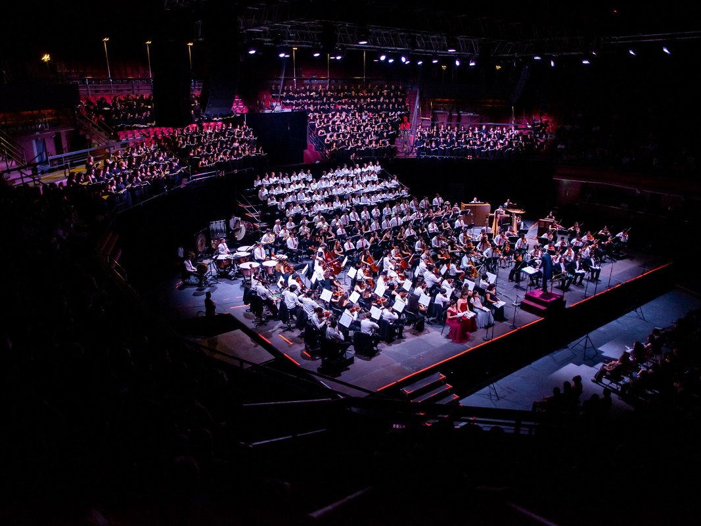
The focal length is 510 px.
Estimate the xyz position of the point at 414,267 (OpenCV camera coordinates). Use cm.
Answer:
(195, 15, 1546)

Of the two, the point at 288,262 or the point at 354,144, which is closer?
the point at 288,262

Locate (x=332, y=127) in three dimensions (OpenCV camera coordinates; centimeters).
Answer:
(-92, -695, 2616)

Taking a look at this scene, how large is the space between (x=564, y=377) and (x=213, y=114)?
40.2ft

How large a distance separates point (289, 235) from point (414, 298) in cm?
559

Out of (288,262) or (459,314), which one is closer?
(459,314)

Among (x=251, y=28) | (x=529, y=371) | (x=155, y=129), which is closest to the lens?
(x=529, y=371)

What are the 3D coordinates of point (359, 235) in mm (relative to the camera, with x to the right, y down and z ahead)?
(319, -975, 17758)

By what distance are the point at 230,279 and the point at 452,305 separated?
7484mm

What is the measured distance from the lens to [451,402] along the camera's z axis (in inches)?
417

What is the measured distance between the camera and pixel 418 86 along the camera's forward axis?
30.4 meters

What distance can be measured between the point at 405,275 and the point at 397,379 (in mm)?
5727

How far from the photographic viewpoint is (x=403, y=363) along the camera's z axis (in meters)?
11.4

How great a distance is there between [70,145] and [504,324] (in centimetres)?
1690

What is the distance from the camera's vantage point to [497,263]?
719 inches

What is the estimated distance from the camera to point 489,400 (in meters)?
12.0

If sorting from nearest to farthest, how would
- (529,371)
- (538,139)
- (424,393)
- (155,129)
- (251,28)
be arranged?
(424,393)
(529,371)
(251,28)
(155,129)
(538,139)

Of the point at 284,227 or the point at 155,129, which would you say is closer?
the point at 284,227

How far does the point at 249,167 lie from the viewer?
851 inches

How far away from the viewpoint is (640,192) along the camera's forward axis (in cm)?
2194

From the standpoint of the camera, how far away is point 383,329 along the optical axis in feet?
40.2

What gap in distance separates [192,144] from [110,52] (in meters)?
6.79

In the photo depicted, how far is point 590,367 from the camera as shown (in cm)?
1359
